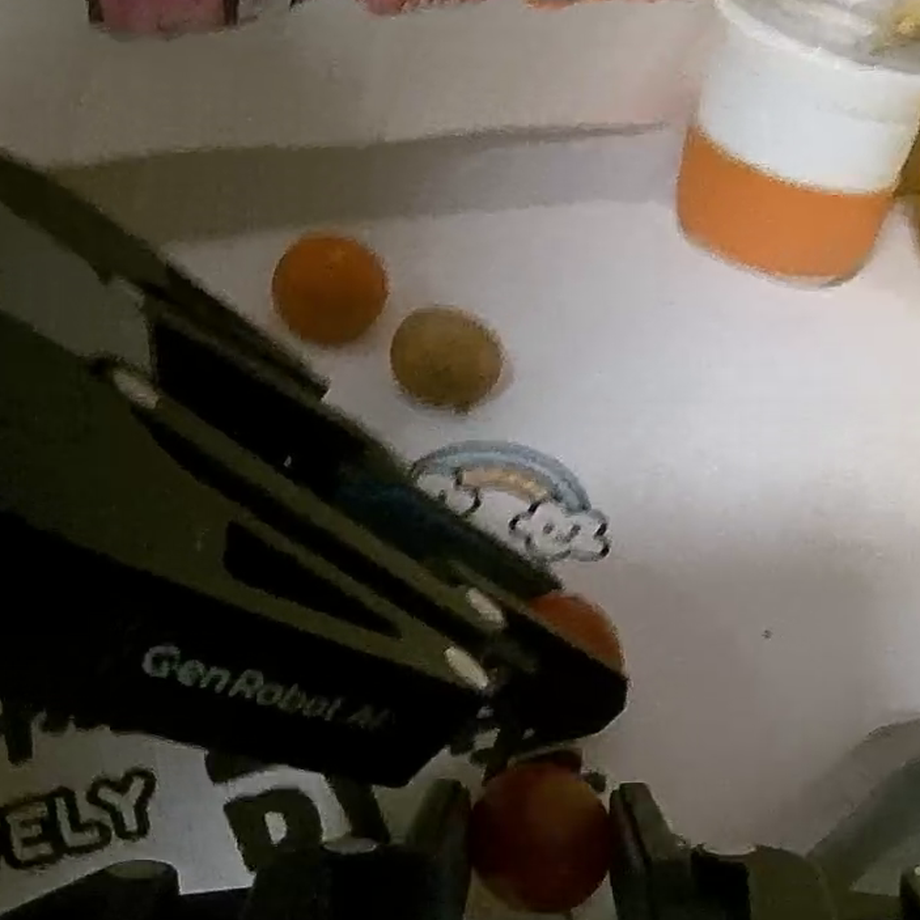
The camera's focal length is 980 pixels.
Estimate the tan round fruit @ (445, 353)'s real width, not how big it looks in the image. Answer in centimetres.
3.0 cm

